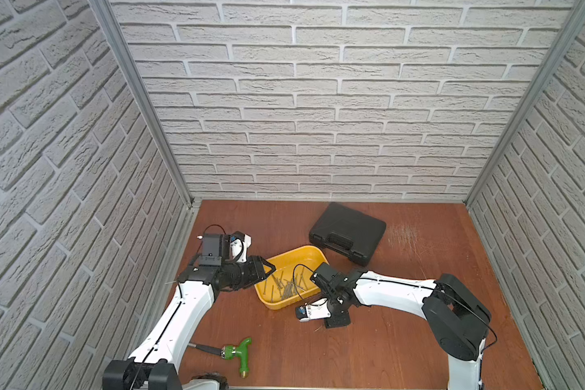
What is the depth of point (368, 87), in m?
0.907
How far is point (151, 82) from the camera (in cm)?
89.8
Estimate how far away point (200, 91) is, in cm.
91.7
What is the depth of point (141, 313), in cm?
95.5
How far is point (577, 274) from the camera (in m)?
0.753
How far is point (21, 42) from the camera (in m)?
0.542
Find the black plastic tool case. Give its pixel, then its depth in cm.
(356, 234), 104.5 cm
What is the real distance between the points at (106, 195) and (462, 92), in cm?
106.9
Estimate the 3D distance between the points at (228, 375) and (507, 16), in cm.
119.9
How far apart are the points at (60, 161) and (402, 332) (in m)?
0.964
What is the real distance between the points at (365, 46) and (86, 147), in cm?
75.9
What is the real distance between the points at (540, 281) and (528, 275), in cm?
4.9
